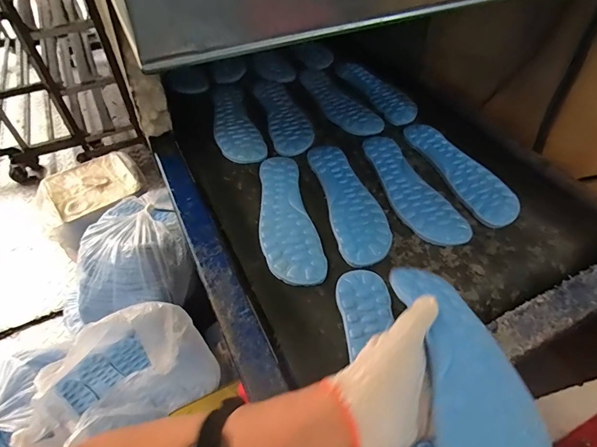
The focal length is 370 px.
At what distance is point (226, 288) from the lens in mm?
471

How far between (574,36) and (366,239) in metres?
0.426

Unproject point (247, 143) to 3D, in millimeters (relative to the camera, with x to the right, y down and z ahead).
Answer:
(-92, -143, 661)

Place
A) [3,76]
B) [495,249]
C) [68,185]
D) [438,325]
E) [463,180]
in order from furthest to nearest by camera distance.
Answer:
[3,76] → [68,185] → [463,180] → [495,249] → [438,325]

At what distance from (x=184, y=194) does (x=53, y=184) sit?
0.761m

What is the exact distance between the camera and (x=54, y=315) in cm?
119.3

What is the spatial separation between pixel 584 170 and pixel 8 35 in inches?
101.12

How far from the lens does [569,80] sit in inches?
22.80

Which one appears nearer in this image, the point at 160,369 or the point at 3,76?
the point at 160,369

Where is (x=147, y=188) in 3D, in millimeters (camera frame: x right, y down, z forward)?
(-468, -108, 1136)

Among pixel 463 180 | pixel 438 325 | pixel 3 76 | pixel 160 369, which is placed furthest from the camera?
pixel 3 76

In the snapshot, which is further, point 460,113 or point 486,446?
point 460,113

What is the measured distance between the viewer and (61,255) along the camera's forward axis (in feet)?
4.226

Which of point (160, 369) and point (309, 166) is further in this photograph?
point (160, 369)

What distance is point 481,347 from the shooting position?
324 millimetres

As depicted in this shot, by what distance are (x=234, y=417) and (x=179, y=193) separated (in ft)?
1.284

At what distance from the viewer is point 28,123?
1745 mm

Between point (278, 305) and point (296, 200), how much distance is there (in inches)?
7.01

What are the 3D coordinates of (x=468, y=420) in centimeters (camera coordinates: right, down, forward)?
(12.8, 14.9, 28.5)

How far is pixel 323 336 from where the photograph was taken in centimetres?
43.4

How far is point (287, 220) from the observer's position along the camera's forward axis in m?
0.546

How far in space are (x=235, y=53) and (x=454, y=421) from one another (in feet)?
1.072

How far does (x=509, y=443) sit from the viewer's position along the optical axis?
10.80 inches
